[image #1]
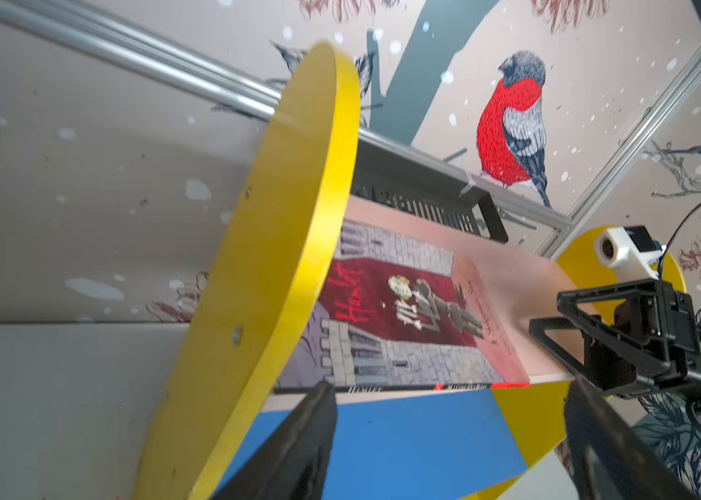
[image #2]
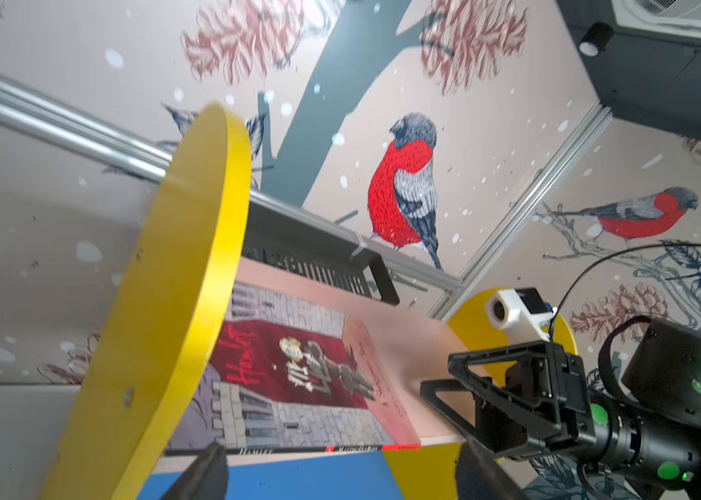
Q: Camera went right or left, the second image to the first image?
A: Left
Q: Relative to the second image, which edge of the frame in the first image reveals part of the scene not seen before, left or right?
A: Left
